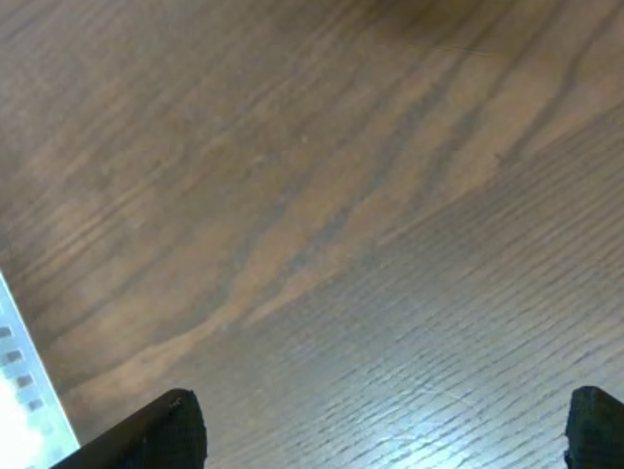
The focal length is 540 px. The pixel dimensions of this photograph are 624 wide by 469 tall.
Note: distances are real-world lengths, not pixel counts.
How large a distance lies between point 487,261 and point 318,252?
78 mm

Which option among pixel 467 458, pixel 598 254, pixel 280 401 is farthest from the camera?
pixel 280 401

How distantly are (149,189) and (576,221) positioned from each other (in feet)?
0.664

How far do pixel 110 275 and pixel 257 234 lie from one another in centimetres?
8.4

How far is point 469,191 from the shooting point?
23.1cm

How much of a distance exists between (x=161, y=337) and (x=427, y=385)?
136mm

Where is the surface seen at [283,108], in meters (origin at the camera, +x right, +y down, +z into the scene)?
(-0.012, -0.059, 0.254)

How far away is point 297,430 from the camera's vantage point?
263 mm

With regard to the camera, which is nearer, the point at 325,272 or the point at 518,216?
the point at 518,216

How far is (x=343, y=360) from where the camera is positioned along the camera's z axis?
0.253 m

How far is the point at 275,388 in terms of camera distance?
265mm

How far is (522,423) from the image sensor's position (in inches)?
9.05

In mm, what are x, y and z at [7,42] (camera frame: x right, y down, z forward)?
(-156, -100, 297)

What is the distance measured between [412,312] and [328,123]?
0.311ft

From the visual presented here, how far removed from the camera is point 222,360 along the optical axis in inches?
10.73

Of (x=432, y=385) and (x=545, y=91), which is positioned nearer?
(x=545, y=91)

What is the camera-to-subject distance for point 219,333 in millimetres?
272

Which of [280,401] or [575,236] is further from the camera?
[280,401]

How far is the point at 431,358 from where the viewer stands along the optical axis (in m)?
0.241

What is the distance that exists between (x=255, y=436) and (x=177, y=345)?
0.060 metres

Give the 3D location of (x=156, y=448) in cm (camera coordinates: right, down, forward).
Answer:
(-2.2, 3.1, 8.0)

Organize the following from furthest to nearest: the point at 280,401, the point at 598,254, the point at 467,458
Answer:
1. the point at 280,401
2. the point at 467,458
3. the point at 598,254

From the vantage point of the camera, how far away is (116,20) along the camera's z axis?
27.7 cm
